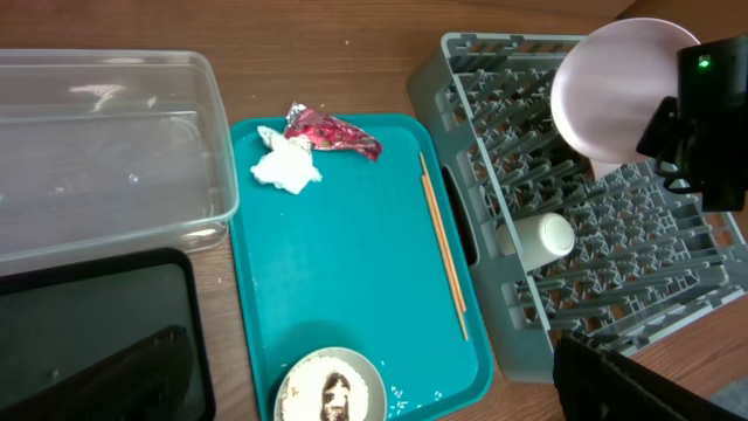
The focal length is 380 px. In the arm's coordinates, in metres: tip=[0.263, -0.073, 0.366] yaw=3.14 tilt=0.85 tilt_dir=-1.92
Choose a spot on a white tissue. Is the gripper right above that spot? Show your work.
White tissue: at (284, 168)
Spot straight below the gripper: (251, 341)
Error right in the picture ≈ 0.016 m
Error up in the picture ≈ 0.202 m
Picture right, in the arm's axes = (cos(yaw), sin(yaw)) = (cos(3.14), sin(3.14)) = (-1.000, 0.002)
Picture up, in the arm's axes = (-sin(yaw), cos(yaw)) = (-0.002, -1.000)
Move = error right · picture right + error up · picture up = 0.016 · (-1.000, 0.002) + 0.202 · (-0.002, -1.000) = (-0.016, -0.202) m
Target = tip + move = (0.263, -0.073) + (-0.016, -0.202) = (0.247, -0.275) m
Length of the move = √((-0.016)² + (-0.202)²) = 0.203 m
Lined up (within 0.02 m)? 0.203 ≥ 0.02, so no
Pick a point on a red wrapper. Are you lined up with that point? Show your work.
Red wrapper: at (333, 135)
Spot straight below the gripper: (251, 341)
Error right in the picture ≈ 0.077 m
Error up in the picture ≈ 0.264 m
Picture right, in the arm's axes = (cos(yaw), sin(yaw)) = (cos(3.14), sin(3.14)) = (-1.000, 0.002)
Picture up, in the arm's axes = (-sin(yaw), cos(yaw)) = (-0.002, -1.000)
Move = error right · picture right + error up · picture up = 0.077 · (-1.000, 0.002) + 0.264 · (-0.002, -1.000) = (-0.078, -0.264) m
Target = tip + move = (0.263, -0.073) + (-0.078, -0.264) = (0.185, -0.337) m
Length of the move = √((-0.078)² + (-0.264)²) = 0.275 m
Lined up (within 0.02 m)? 0.275 ≥ 0.02, so no
